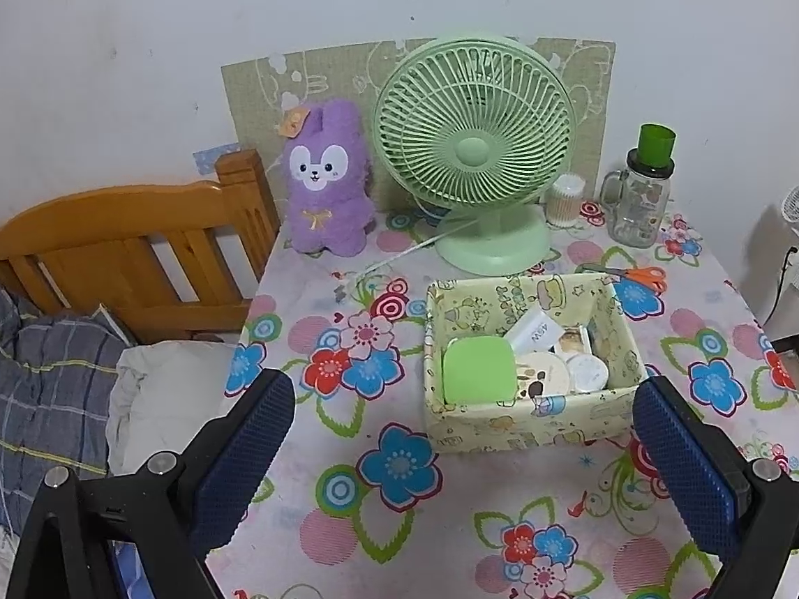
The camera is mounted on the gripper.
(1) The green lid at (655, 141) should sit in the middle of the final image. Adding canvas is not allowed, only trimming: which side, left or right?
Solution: left
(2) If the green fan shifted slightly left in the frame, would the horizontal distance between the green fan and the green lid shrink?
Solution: no
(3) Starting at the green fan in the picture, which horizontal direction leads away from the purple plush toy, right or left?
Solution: right
